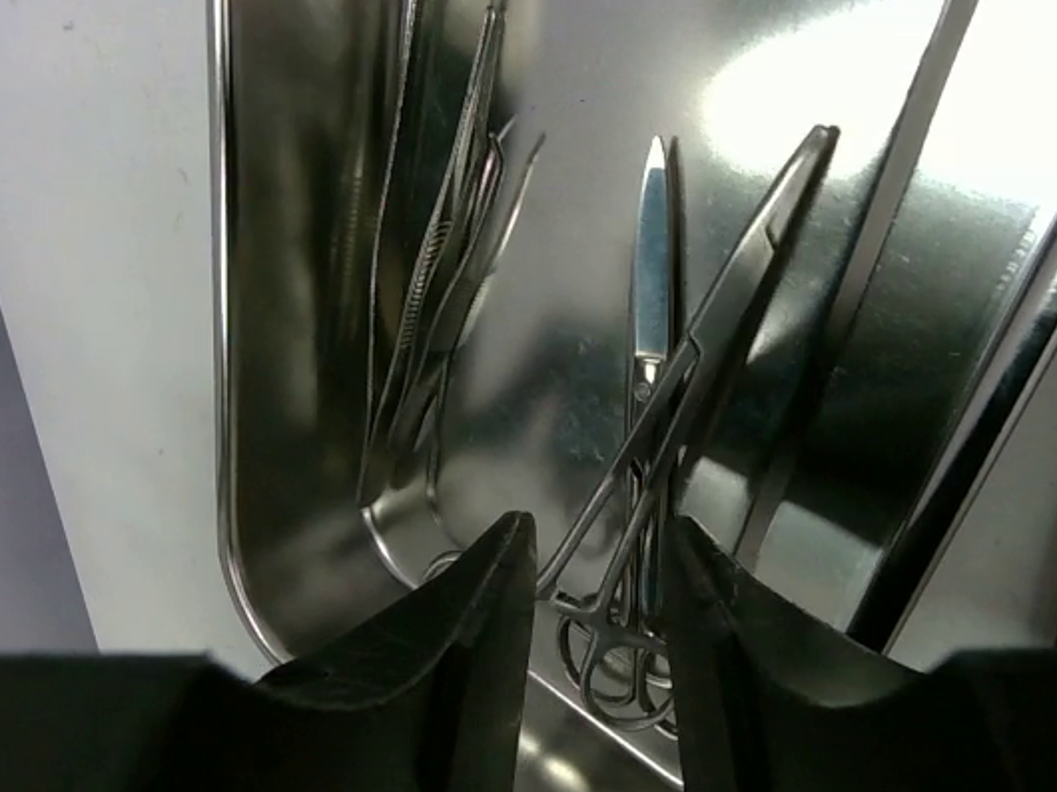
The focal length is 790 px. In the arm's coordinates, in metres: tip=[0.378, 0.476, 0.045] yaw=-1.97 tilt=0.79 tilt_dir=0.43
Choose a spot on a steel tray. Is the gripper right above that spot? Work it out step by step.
Steel tray: at (294, 244)
Spot straight below the gripper: (670, 467)
Offset right in the picture ~ -0.097 m
Offset up in the picture ~ 0.042 m
Picture right, in the arm's axes = (cos(yaw), sin(yaw)) = (cos(-1.97), sin(-1.97)) = (-0.389, -0.921)
Picture up, in the arm's axes = (-sin(yaw), cos(yaw)) = (0.921, -0.389)
Move = offset right * picture right + offset up * picture up = -0.097 * (-0.389, -0.921) + 0.042 * (0.921, -0.389) = (0.076, 0.073) m
Target = tip + move = (0.378, 0.476) + (0.076, 0.073) = (0.454, 0.549) m
Length of the move = sqrt(0.076**2 + 0.073**2) = 0.105 m
Lined up (within 0.02 m)? 0.105 >= 0.02, so no
